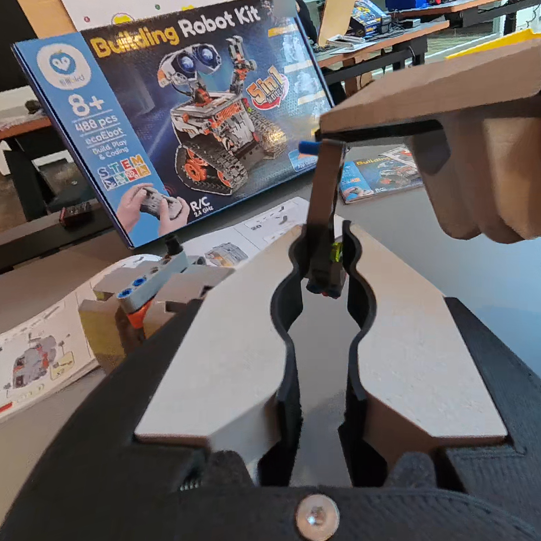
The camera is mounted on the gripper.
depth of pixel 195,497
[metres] The depth is 0.056 metres.
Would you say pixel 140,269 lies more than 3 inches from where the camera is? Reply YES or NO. YES.
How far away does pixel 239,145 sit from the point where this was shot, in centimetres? That's 46.4 centimetres.
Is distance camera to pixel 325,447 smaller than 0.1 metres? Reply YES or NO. NO.
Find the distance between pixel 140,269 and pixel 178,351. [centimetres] That's roughly 11.0 centimetres.
